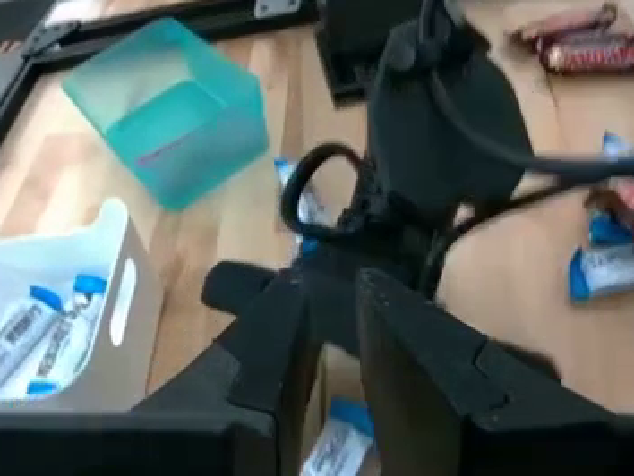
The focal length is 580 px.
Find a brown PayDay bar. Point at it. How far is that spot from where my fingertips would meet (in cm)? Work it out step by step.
Where the fingertips would meet: pixel (332, 292), depth ≈ 11.0 cm
Brown PayDay bar: pixel (534, 34), depth ≈ 49.4 cm
Forward = object depth - fingertip depth = 49.4 - 11.0 = 38.4 cm
Right of the fingertips ≈ 20.8 cm
Down from the fingertips ≈ -15.3 cm
Straight-line distance = sqrt(forward^2 + right^2 + down^2) = sqrt(38.4^2 + 20.8^2 + (-15.3)^2) = 46.3 cm
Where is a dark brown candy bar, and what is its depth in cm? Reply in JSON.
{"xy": [606, 52], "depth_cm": 45.5}
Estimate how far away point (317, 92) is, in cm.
54.7
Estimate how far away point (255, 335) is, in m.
0.08
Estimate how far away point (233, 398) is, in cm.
6.0
